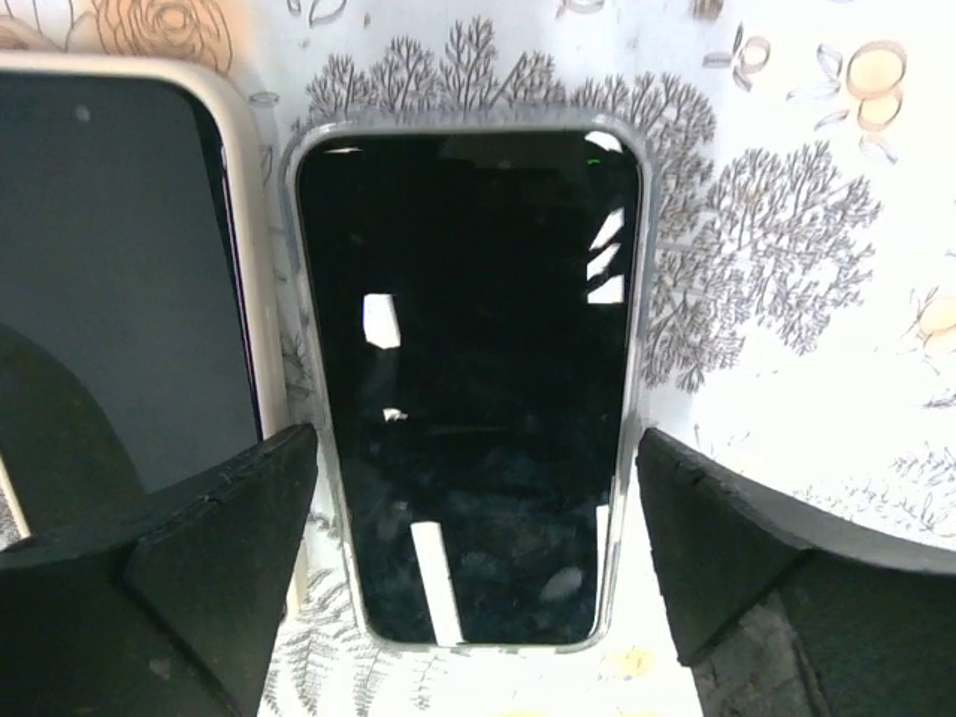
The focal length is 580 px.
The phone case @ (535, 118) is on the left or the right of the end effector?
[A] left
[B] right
[B]
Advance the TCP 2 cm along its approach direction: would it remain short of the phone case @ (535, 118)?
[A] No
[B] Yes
[B]
